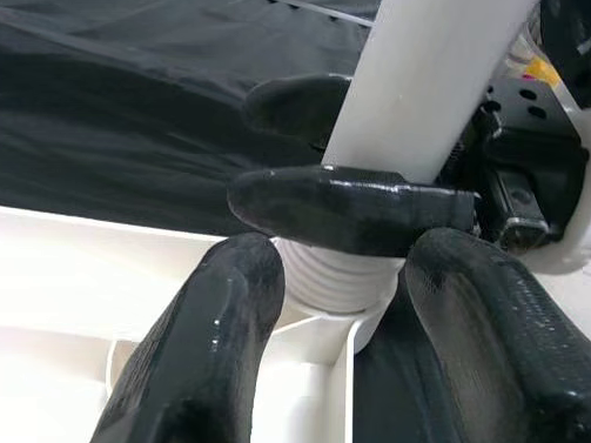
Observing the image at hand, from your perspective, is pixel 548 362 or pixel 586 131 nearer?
pixel 548 362

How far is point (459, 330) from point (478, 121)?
84 mm

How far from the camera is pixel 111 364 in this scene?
0.651 feet

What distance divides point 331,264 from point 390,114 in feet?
0.177

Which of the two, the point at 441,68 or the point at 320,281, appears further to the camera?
the point at 320,281

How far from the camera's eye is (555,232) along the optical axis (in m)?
0.133

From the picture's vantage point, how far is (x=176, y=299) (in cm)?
7.2

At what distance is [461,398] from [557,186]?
0.083m

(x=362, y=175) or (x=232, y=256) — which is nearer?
(x=232, y=256)

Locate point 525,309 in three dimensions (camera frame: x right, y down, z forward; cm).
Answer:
(3.2, 1.2, 6.4)

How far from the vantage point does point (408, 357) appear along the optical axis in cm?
21.2

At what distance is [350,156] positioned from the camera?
0.137 meters

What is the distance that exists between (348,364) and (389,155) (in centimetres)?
9.4

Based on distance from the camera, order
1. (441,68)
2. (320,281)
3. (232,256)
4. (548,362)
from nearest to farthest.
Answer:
(548,362) < (232,256) < (441,68) < (320,281)

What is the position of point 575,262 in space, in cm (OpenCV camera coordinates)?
(8.1, 1.2, 13.6)

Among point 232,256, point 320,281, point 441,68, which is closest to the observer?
point 232,256

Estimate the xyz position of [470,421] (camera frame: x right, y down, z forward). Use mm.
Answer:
(26, 30, 69)

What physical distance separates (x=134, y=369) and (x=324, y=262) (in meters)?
0.097

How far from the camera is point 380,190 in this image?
0.127 metres

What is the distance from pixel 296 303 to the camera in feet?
0.596

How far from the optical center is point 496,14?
0.345ft

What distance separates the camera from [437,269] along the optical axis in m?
0.085
